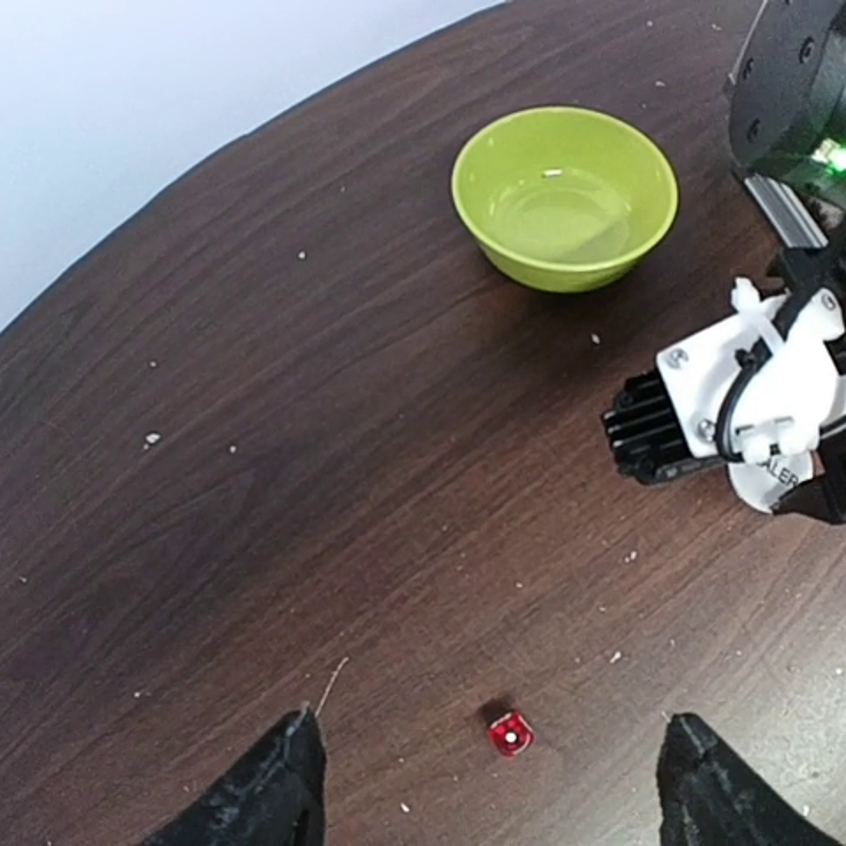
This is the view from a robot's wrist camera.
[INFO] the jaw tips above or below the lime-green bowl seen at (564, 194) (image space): Below
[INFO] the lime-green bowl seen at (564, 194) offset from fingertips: Right: 1.7 inches, up: 3.3 inches, forward: 11.3 inches
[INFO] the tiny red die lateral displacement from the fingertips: Right: 0.4 inches
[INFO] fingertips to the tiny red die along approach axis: 4.1 inches
